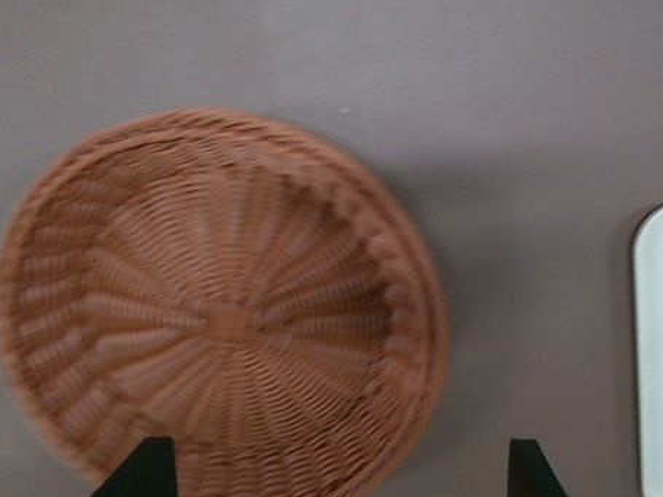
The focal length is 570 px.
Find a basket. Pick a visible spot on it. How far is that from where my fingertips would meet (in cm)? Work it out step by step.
Where the fingertips would meet: pixel (346, 446), depth ≈ 16.3 cm
Basket: pixel (214, 286), depth ≈ 39.9 cm
Ahead = object depth - fingertip depth = 39.9 - 16.3 = 23.6 cm
Right of the fingertips ≈ -11.1 cm
Down from the fingertips ≈ -3.8 cm
Distance = sqrt(ahead^2 + right^2 + down^2) = sqrt(23.6^2 + (-11.1)^2 + (-3.8)^2) = 26.4 cm
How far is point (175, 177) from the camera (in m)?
0.376
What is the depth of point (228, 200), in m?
0.381
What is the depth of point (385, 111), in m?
0.378
